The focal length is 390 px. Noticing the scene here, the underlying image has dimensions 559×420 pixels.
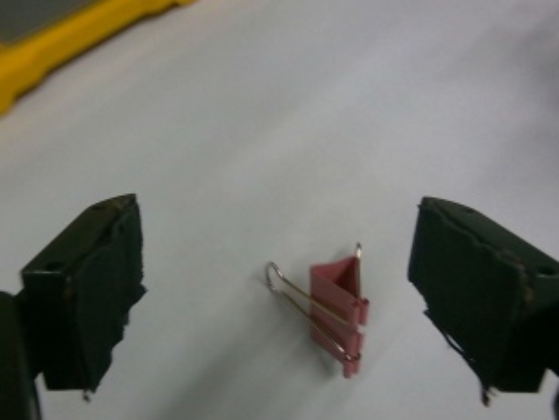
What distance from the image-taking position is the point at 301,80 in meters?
0.257

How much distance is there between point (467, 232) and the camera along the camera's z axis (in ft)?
0.277

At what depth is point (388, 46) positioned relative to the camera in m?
0.281

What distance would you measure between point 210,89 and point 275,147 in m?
0.059

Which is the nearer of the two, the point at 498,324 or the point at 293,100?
the point at 498,324

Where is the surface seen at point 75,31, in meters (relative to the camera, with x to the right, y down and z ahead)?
(-0.125, -0.109, 0.227)

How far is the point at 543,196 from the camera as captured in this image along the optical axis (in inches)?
9.34

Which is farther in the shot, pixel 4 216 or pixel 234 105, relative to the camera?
pixel 234 105

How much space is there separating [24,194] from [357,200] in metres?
0.180

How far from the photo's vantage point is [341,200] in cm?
22.0

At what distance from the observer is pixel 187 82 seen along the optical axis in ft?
0.804

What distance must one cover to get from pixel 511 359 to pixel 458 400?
12.4 centimetres

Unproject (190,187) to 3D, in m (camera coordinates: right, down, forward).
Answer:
(-0.049, -0.012, 0.212)

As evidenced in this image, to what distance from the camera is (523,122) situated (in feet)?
0.861

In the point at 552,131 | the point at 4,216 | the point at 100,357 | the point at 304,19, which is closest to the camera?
the point at 100,357

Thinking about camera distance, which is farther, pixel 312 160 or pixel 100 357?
pixel 312 160

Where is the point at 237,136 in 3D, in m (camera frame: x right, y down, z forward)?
(-0.025, -0.043, 0.231)

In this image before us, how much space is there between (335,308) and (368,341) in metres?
0.043

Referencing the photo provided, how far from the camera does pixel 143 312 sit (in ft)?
0.586

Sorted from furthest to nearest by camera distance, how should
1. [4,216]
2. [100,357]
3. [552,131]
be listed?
[552,131] → [4,216] → [100,357]

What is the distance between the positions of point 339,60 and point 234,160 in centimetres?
10.8

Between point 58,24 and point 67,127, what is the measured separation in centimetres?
6.4

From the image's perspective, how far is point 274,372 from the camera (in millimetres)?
175
